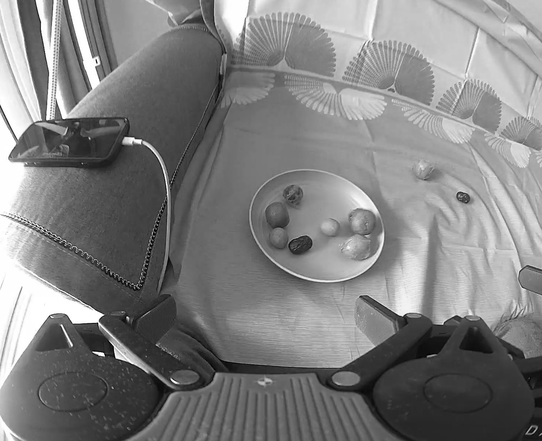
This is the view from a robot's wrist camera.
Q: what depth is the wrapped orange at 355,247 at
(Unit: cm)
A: Around 34.7 centimeters
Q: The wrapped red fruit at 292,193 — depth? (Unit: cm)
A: Around 39.8 centimeters
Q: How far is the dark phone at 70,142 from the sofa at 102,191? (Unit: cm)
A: Around 8.0 centimeters
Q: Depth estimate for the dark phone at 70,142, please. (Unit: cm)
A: Around 23.8 centimeters
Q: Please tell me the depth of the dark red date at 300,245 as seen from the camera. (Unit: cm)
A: Around 35.4 centimeters
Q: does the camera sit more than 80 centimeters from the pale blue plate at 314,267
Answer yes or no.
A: No
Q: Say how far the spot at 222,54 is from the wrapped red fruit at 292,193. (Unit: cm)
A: Around 42.5 centimeters
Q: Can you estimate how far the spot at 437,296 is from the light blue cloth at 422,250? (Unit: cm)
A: Around 7.4 centimeters
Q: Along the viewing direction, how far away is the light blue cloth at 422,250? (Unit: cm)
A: Around 37.1 centimeters
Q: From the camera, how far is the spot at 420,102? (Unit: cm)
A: Around 64.0 centimeters
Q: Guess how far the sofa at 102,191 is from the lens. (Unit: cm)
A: Around 23.6 centimeters
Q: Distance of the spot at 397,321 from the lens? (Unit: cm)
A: Around 9.3 centimeters
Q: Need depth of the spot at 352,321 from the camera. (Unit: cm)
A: Around 31.4 centimeters
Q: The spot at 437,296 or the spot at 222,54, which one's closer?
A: The spot at 437,296
